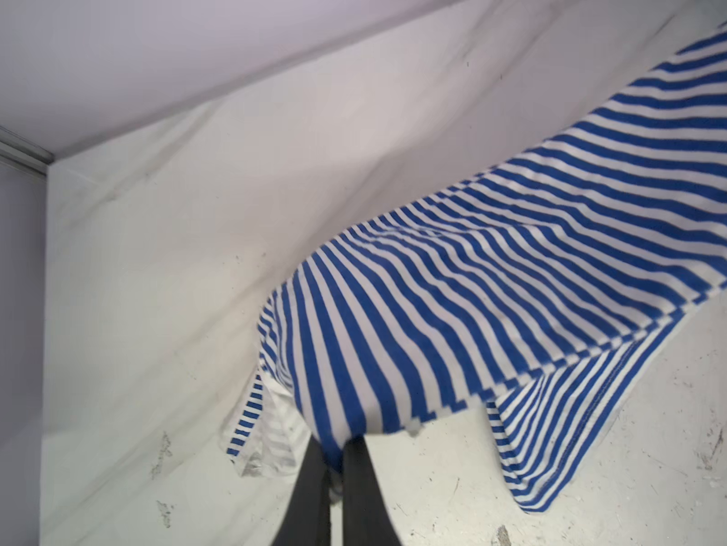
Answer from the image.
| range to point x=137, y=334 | 36.5 centimetres. |
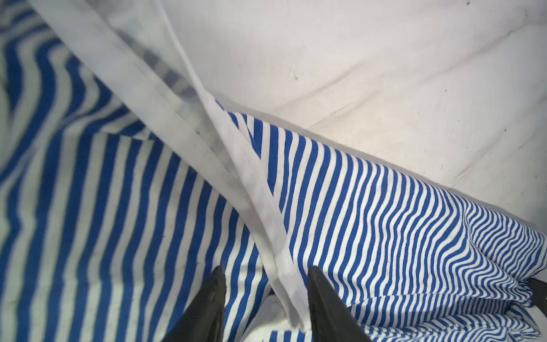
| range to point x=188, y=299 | 10.5 centimetres. |
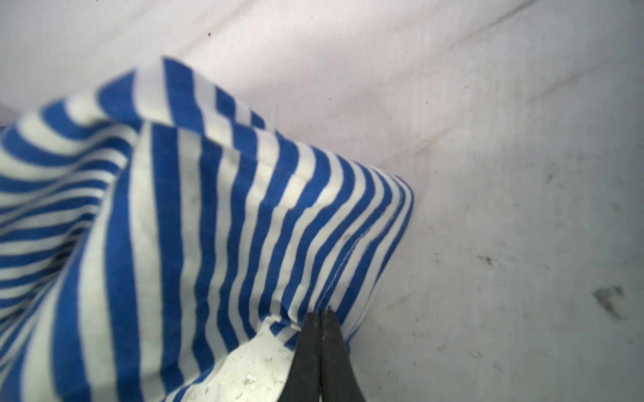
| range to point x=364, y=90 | 10.8 centimetres. |
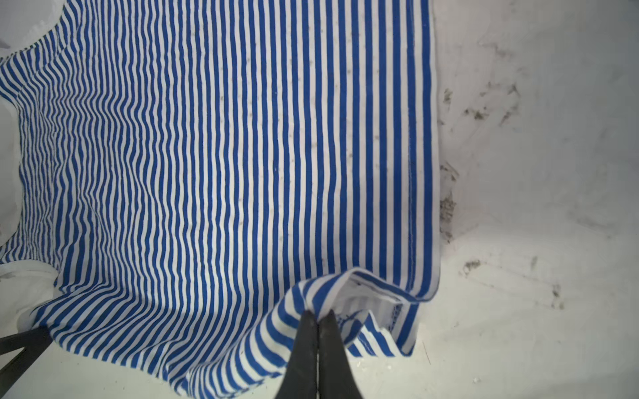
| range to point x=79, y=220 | 25.4 centimetres. |
